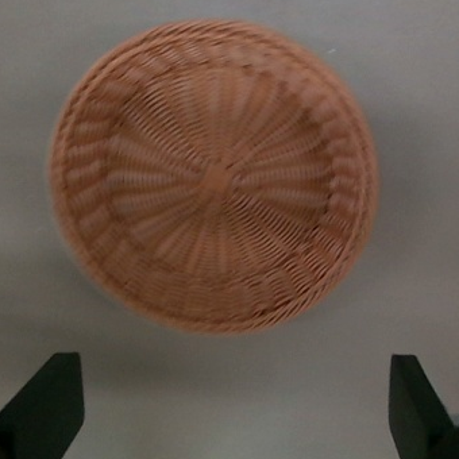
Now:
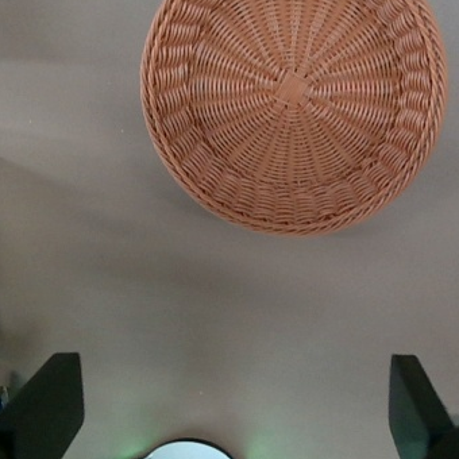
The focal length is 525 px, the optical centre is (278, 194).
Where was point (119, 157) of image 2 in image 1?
[38, 256]
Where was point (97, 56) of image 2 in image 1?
[5, 153]
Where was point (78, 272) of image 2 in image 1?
[4, 378]
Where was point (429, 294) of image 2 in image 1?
[380, 373]
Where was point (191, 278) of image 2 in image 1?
[127, 376]
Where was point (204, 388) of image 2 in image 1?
out of view
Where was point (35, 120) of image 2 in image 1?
out of view
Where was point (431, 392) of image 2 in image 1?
on the gripper
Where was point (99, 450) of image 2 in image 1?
out of view
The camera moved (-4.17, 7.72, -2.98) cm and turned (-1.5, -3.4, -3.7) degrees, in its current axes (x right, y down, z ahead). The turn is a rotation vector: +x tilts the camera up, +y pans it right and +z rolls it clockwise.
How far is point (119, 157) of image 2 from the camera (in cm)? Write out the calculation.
Match in image 1: (38, 256)
Lens distortion: small
With the camera's turn undone = (38, 256) rotated by (1.5, 3.4, 3.7) degrees = (72, 227)
Shift in y = 227 − 157 = 70 px
Pixels from centre = 227 − 194 = 33 px
Depth = (focal length × move down − pixels from centre × move ahead) / shift = (525 × 7.72 − 33 × (-2.98)) / 70 = (4053 − (-98.34)) / 70 = 4151.34 / 70 = 59.3 cm
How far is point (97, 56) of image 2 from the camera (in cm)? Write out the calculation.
Match in image 1: (5, 153)
Lens distortion: small
With the camera's turn undone = (5, 153) rotated by (1.5, 3.4, 3.7) degrees = (46, 124)
Shift in y = 124 − 56 = 68 px
Pixels from centre = 124 − 194 = -70 px
Depth = (focal length × move down − pixels from centre × move ahead) / shift = (525 × 7.72 − (-70) × (-2.98)) / 68 = (4053 − 208.6) / 68 = 3844.4 / 68 = 56.5 cm
